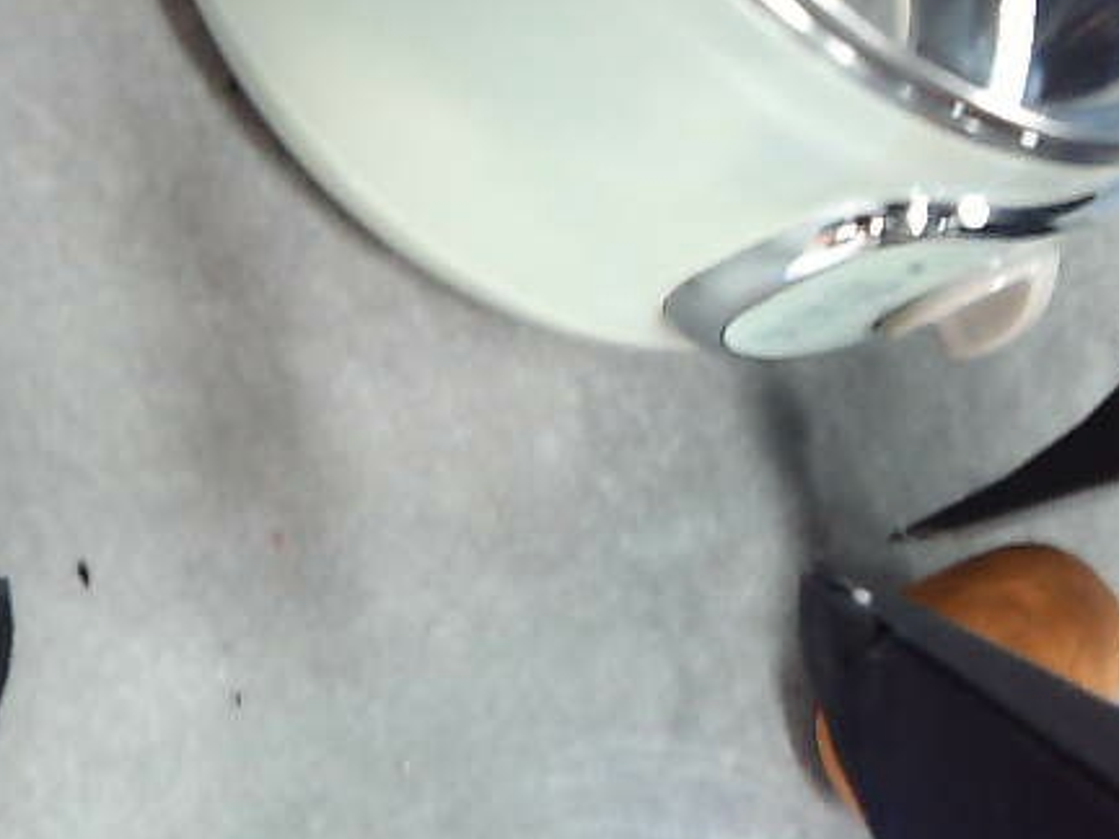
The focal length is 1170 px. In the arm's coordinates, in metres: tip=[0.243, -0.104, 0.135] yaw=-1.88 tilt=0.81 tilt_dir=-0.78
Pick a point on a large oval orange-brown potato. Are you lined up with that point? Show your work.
Large oval orange-brown potato: pixel (1029, 599)
Where the gripper would land if lowered straight down: (134, 696)
Error right in the picture ~ 0.234 m
Error up in the picture ~ 0.029 m
Picture right, in the arm's axes = (cos(yaw), sin(yaw)) = (cos(-1.88), sin(-1.88)) = (-0.304, -0.953)
Picture up, in the arm's axes = (-sin(yaw), cos(yaw)) = (0.953, -0.304)
Move = error right * picture right + error up * picture up = 0.234 * (-0.304, -0.953) + 0.029 * (0.953, -0.304) = (-0.043, -0.232) m
Target = tip + move = (0.243, -0.104) + (-0.043, -0.232) = (0.200, -0.336) m
Length of the move = sqrt((-0.043)**2 + (-0.232)**2) = 0.236 m
Lined up (within 0.02 m)? 0.236 >= 0.02, so no
